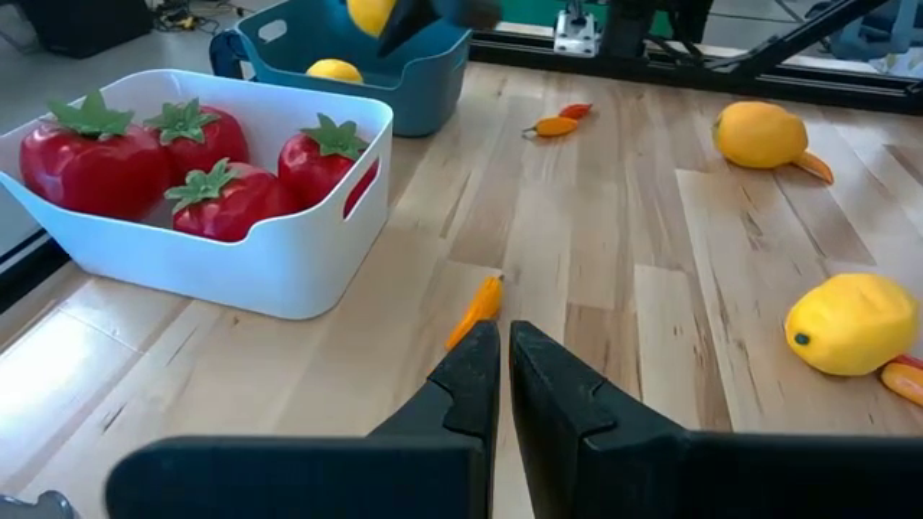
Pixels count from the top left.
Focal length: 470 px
Q: Moving the tomatoes at (189, 159) away from the photo's centre by pushing: which side is the pusher on, right or left?
A: right
B: left
A: A: right
Q: Which vertical rule-of-thirds line is the white basket at (274, 274) nearer to: right or left?
A: left
B: right
A: A: left
